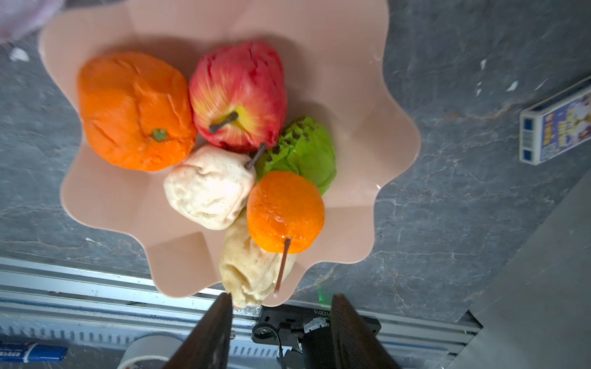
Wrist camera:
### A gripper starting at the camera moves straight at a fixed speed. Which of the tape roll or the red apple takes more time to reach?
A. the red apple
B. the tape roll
B.

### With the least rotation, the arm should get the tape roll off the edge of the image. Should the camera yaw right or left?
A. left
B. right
B.

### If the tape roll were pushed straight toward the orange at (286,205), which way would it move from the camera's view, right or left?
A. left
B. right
B.

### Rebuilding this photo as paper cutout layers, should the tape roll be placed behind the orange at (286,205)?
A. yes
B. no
A.

